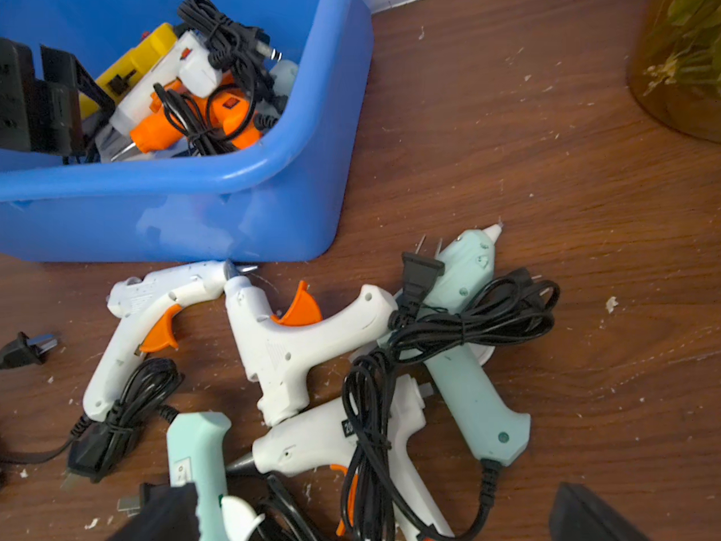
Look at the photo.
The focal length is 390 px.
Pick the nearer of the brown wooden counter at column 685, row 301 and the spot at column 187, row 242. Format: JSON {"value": "brown wooden counter at column 685, row 301"}
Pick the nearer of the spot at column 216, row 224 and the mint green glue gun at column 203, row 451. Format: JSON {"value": "mint green glue gun at column 203, row 451"}
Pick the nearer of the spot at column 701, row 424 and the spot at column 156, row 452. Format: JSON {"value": "spot at column 701, row 424"}
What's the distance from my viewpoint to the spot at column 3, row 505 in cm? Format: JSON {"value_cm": 27.6}
